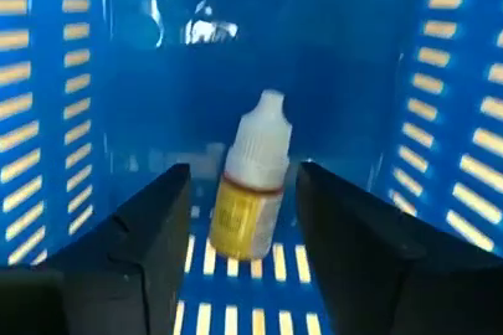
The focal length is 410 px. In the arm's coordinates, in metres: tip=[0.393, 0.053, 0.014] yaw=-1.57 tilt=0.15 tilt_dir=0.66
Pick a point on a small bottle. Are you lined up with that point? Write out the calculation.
Small bottle: at (251, 186)
Spot straight below the gripper: (252, 179)
Error right in the picture ≈ 0.000 m
Error up in the picture ≈ -0.002 m
Picture right, in the arm's axes = (cos(yaw), sin(yaw)) = (cos(-1.57), sin(-1.57)) = (0.001, -1.000)
Picture up, in the arm's axes = (-sin(yaw), cos(yaw)) = (1.000, 0.001)
Move = error right * picture right + error up * picture up = 0.000 * (0.001, -1.000) + (-0.002) * (1.000, 0.001) = (-0.002, 0.000) m
New position = tip + move = (0.393, 0.053) + (-0.002, 0.000) = (0.391, 0.053) m
Length of the move = sqrt((-0.002)^2 + 0.000^2) = 0.002 m
Lined up (within 0.02 m)? 0.002 < 0.02, so yes
